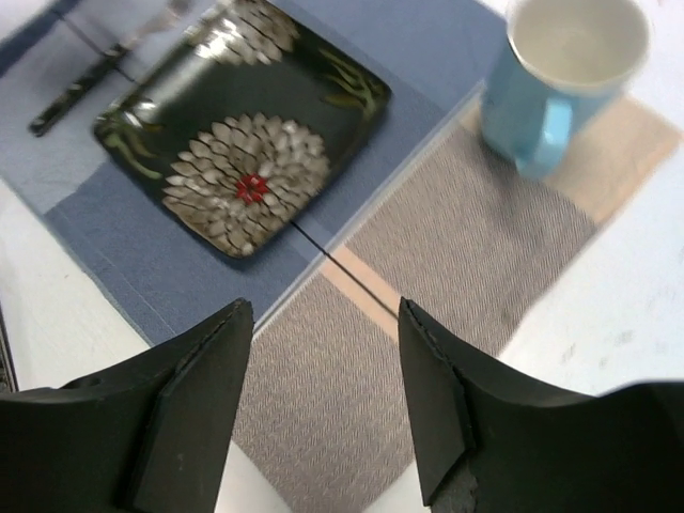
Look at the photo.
Operator: How far is pixel (378, 179) to the cup at (561, 75)?
Robot: 14.6 cm
Operator: Find the distance between the cup at (561, 75) and the camera.
Robot: 25.3 cm
Operator: Looking at this photo, would you say pixel (512, 236) is nearer to the camera than pixel (156, 31)? Return a boolean.
Robot: true
Operator: For this image, determine the depth of pixel (378, 179).
Robot: 34.4 cm
Operator: I need to know which is nearer the camera, pixel (612, 358) or pixel (24, 188).
Robot: pixel (612, 358)
Operator: I want to know how far pixel (257, 236) is from the camera.
Robot: 32.1 cm
Operator: How far does the camera sit from pixel (149, 309)?
Robot: 33.1 cm
Operator: Now find how far pixel (612, 358) is from pixel (257, 236).
Robot: 27.7 cm
